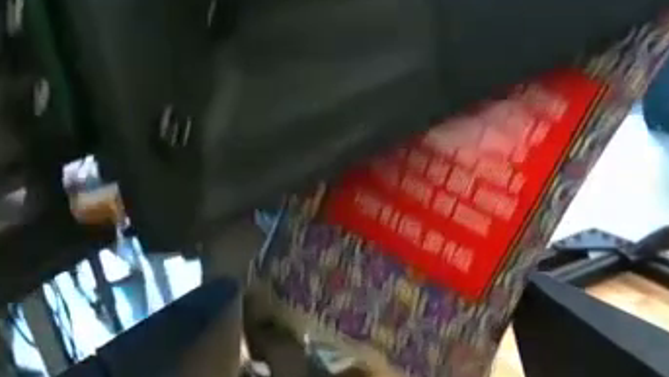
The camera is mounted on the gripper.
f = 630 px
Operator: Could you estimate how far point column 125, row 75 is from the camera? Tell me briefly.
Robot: Point column 125, row 75 sits 7.6 centimeters from the camera.
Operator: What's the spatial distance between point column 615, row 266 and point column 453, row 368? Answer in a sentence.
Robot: The distance of point column 615, row 266 from point column 453, row 368 is about 61.3 centimeters.
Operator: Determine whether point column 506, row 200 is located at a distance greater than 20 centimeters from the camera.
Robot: no
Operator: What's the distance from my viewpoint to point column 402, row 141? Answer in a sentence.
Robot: Point column 402, row 141 appears at a camera distance of 8.9 centimeters.
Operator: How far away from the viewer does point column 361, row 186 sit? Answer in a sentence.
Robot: The image puts point column 361, row 186 at a depth of 9.2 centimeters.
